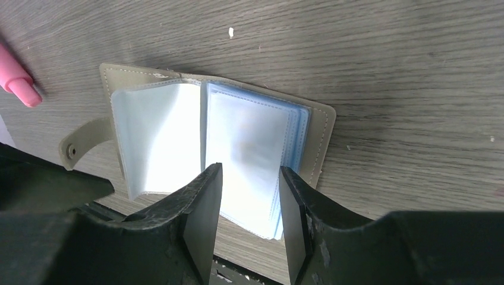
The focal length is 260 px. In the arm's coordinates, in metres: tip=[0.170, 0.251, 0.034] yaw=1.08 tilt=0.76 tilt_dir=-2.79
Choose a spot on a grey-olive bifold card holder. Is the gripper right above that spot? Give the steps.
Grey-olive bifold card holder: at (189, 121)
Spot straight below the gripper: (257, 166)
Error right in the image ≈ -0.051 m
Error up in the image ≈ 0.021 m
Image right, in the arm's axes = (cos(yaw), sin(yaw)) = (cos(1.08), sin(1.08)) = (0.471, 0.882)
Image up, in the arm's axes = (-sin(yaw), cos(yaw)) = (-0.882, 0.471)
Move = error right × image right + error up × image up = -0.051 × (0.471, 0.882) + 0.021 × (-0.882, 0.471) = (-0.043, -0.035) m
Goal = tip + move = (0.170, 0.251) + (-0.043, -0.035) = (0.127, 0.216) m
Length of the move = √((-0.043)² + (-0.035)²) = 0.055 m
Lined up (within 0.02 m)? 0.055 ≥ 0.02, so no
